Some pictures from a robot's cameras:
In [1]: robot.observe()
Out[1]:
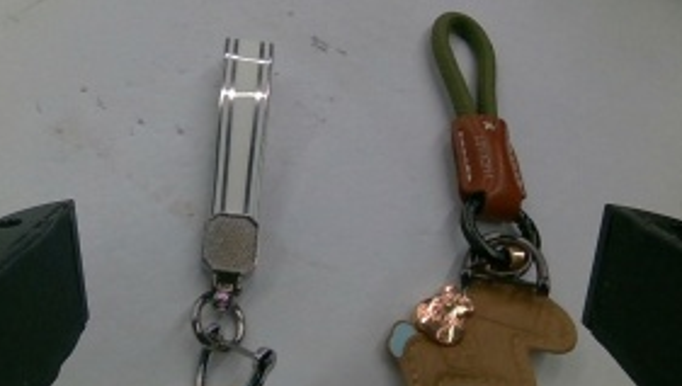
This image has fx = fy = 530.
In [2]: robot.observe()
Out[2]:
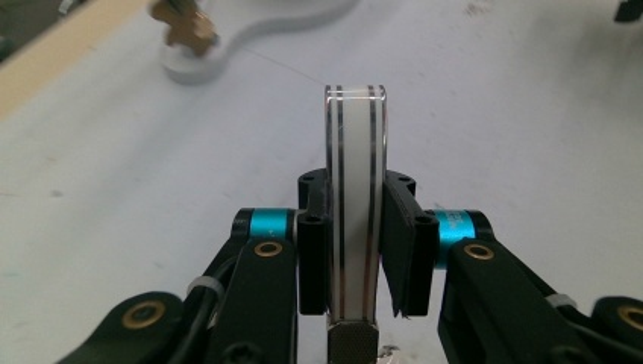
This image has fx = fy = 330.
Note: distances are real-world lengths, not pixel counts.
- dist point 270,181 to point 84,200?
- 5.4 in or so.
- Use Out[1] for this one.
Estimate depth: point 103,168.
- 6.5 in or so.
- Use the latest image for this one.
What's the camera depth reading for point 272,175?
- Somewhere near 9.8 in.
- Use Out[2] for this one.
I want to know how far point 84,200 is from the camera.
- It's about 9.4 in away.
